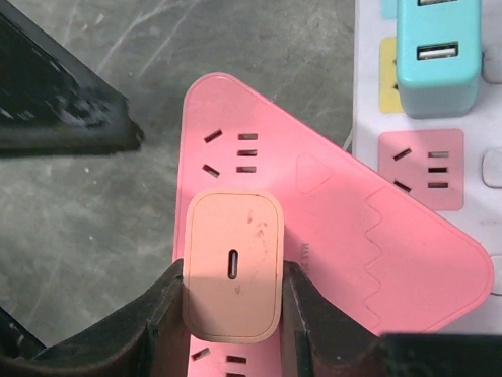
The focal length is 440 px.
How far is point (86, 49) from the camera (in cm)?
29.6
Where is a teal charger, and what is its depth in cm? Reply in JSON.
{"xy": [438, 44], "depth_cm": 13.9}
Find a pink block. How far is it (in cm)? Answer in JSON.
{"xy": [393, 265], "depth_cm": 15.0}
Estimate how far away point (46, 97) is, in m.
0.117
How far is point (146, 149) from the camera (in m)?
0.272
